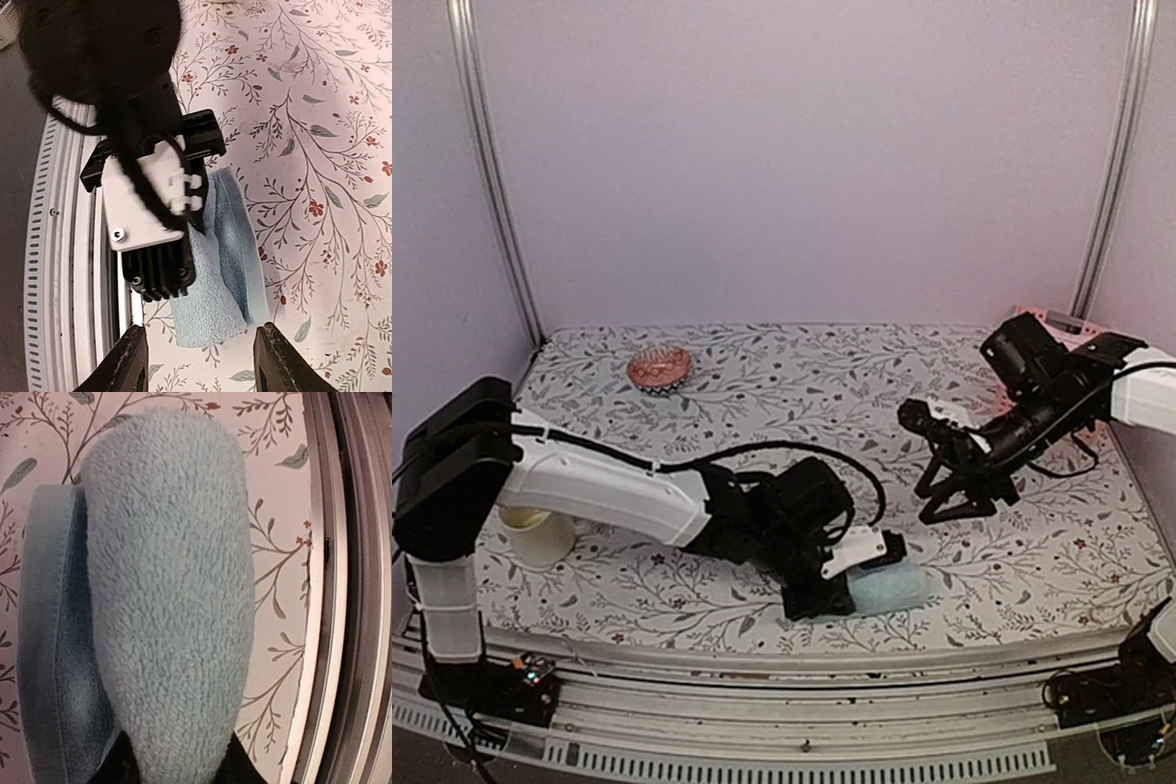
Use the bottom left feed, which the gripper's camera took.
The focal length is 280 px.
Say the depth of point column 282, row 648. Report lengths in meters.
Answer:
about 0.12 meters
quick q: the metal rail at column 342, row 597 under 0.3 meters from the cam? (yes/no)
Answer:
yes
